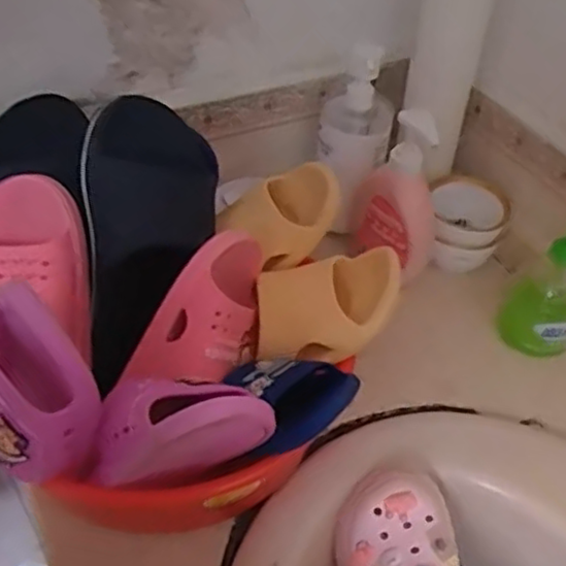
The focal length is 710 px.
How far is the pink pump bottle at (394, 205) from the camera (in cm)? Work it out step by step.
Edges: (430, 114), (403, 281)
Physical size: about 18.5 cm
Apparent size = sqrt((430 - 403)^2 + (281 - 114)^2) = 169 px
Depth = focal length * physical size / apparent size = 710 * 18.5 / 169 = 77.7 cm
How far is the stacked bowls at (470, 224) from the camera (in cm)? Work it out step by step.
Edges: (467, 176), (467, 273)
Physical size: about 11.5 cm
Apparent size = 273 - 176 = 97 px
Depth = focal length * physical size / apparent size = 710 * 11.5 / 97 = 84.2 cm
